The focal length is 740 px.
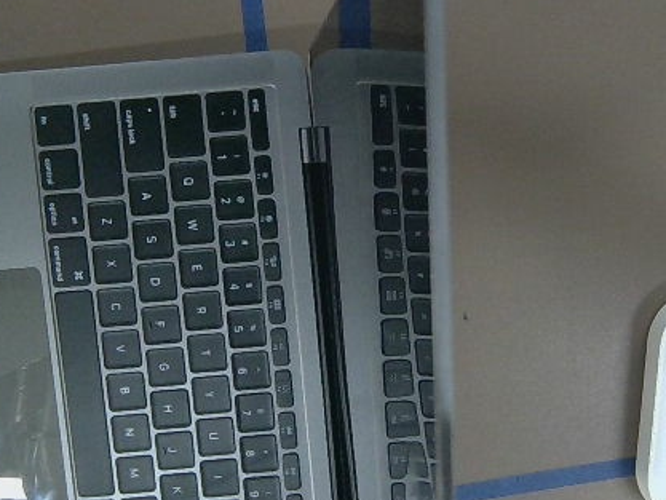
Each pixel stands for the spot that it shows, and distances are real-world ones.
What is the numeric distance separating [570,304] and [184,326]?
0.621 feet

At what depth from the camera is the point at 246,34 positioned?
0.349 metres

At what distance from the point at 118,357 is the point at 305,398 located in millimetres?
88

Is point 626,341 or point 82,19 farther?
point 626,341

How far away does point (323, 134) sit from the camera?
1.136 feet

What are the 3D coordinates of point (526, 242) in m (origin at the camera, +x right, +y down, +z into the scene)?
(0.096, -0.004, 0.363)

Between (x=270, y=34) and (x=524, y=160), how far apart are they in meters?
0.137

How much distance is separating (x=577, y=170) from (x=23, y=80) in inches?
10.36

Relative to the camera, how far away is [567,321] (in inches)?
14.46

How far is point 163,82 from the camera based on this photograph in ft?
1.125

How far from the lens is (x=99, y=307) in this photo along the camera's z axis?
349 mm

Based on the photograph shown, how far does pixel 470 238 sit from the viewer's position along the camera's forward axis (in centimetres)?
36.1

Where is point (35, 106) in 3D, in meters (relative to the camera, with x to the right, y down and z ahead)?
(-0.133, -0.065, 0.342)

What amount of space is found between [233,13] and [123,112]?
2.70 inches

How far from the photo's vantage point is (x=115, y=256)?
0.348m

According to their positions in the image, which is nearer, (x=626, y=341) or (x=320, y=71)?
(x=320, y=71)

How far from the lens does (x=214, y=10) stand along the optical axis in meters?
0.348

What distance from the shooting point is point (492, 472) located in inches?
14.65

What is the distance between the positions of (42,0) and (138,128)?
73 mm

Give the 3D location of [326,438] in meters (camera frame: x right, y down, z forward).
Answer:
(-0.003, 0.090, 0.359)
